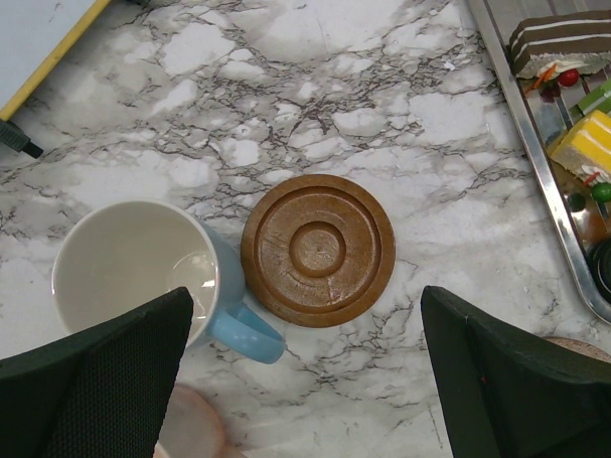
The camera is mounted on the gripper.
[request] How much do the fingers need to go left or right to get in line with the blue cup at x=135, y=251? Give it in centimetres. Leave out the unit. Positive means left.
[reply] 10.7
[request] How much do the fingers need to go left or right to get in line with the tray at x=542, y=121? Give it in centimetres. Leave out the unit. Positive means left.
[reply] -17.2
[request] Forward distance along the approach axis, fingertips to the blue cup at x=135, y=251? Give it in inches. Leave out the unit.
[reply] 2.7
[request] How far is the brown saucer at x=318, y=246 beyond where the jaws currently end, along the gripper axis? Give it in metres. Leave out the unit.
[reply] 0.101
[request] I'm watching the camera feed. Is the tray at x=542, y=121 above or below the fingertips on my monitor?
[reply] above
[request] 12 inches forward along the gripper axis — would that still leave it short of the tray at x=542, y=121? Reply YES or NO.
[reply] NO
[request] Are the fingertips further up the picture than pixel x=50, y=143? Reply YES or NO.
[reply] NO
